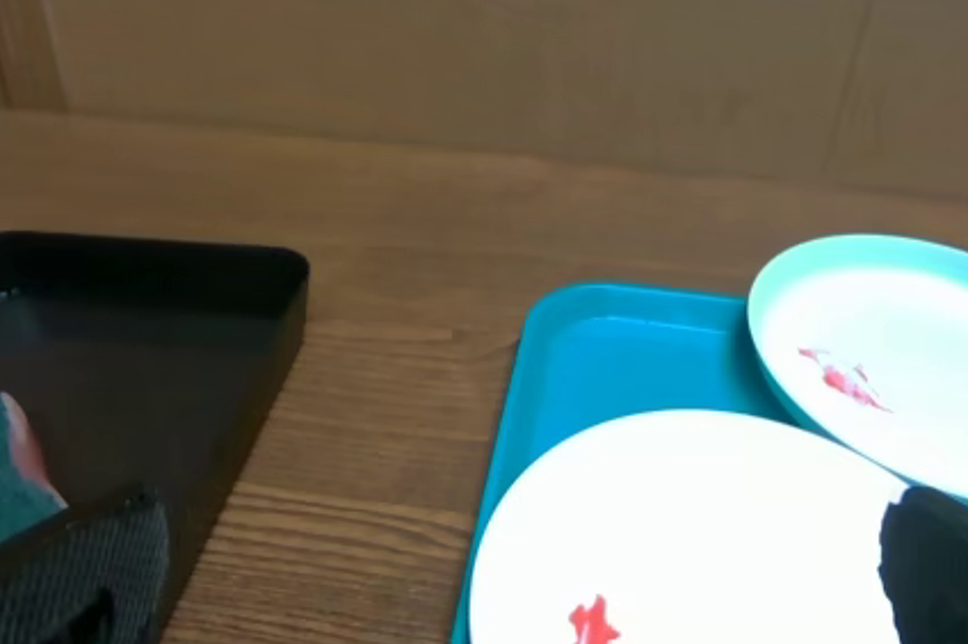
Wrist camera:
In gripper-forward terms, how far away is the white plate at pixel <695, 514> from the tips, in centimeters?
~14.7 centimeters.
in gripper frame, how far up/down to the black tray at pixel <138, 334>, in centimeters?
Down by 13.0 centimeters.
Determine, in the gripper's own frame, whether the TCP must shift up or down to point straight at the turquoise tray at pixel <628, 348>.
Down.
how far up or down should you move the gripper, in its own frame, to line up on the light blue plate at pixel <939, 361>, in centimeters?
Down by 14.1 centimeters.
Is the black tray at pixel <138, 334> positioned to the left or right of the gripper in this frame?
Left.
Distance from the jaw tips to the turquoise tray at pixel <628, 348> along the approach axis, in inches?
~10.3 inches.
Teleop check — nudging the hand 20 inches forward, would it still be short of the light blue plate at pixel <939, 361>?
No.
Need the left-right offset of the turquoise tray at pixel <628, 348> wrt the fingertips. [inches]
Right by 2.1 inches.
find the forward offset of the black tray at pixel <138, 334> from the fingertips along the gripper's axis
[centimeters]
~25.2 centimeters.
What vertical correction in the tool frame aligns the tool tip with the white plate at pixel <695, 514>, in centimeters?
Down by 14.8 centimeters.
